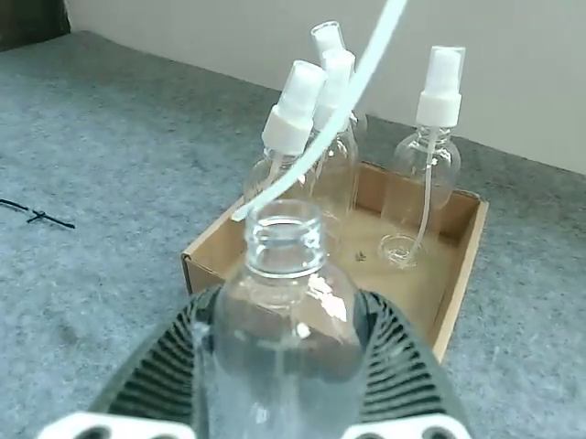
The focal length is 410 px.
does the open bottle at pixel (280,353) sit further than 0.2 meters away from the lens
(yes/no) no
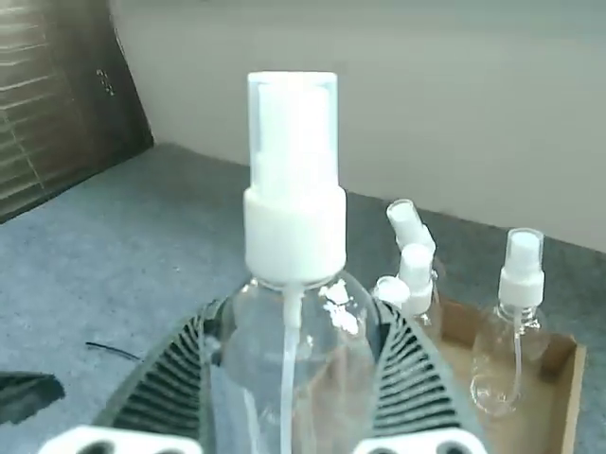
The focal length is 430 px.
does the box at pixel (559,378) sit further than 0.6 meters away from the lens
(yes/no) no
